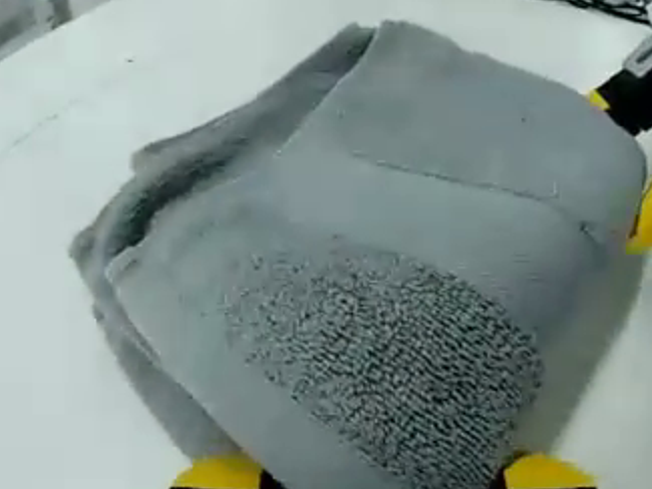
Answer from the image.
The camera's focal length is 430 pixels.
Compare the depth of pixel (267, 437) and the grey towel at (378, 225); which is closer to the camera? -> pixel (267, 437)
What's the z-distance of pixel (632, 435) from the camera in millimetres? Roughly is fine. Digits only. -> 107
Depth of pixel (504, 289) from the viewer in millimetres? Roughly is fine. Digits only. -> 99
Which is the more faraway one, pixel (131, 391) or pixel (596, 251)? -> pixel (131, 391)
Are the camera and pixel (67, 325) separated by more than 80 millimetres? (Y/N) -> Y.
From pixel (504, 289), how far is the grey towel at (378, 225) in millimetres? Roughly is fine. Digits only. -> 48
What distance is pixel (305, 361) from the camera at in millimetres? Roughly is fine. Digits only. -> 92
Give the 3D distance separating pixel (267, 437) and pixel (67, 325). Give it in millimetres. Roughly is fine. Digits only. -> 139
